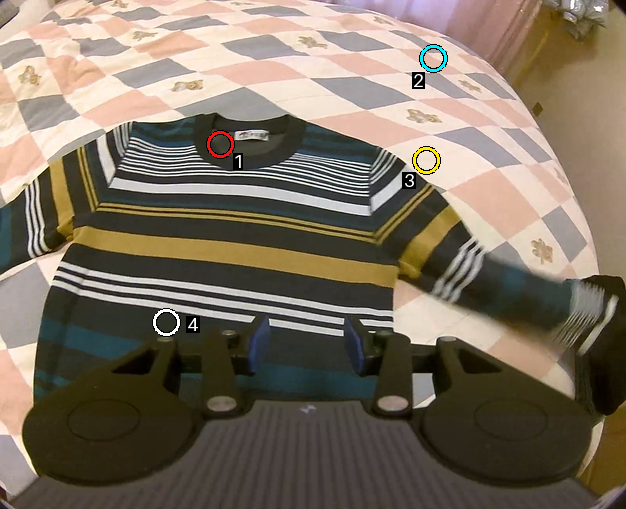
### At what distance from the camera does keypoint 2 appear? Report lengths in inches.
27.5 inches.

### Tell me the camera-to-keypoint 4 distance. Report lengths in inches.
11.3 inches.

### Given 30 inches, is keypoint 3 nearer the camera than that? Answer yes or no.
Yes.

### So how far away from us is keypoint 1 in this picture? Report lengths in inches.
16.5 inches.

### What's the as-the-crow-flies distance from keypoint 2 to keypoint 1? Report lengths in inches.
28.6 inches.

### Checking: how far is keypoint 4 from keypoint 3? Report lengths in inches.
17.5 inches.

